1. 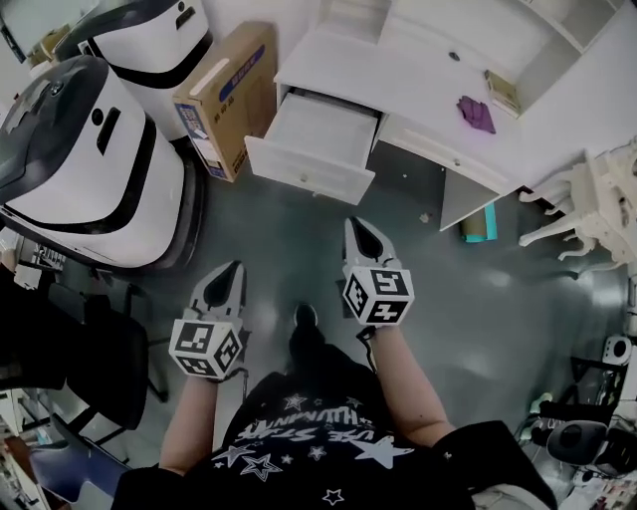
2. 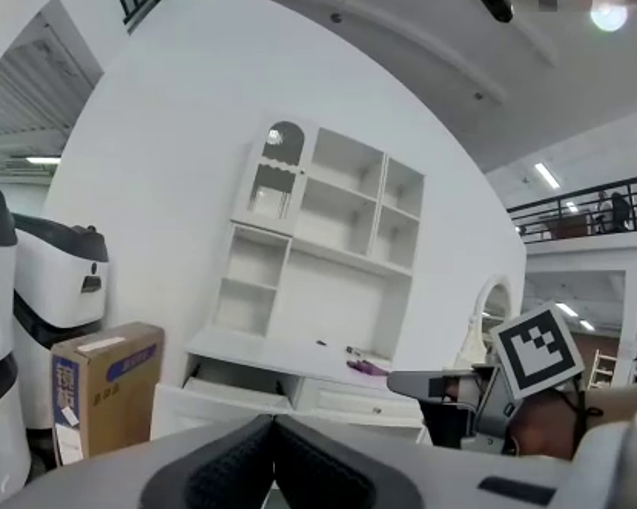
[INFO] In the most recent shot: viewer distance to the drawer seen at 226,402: 36.3 centimeters
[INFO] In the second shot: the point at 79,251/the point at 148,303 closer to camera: the point at 79,251
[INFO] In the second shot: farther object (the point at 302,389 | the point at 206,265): the point at 206,265
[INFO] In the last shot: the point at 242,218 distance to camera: 100.7 centimeters
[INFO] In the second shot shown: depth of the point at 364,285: 142.2 centimeters
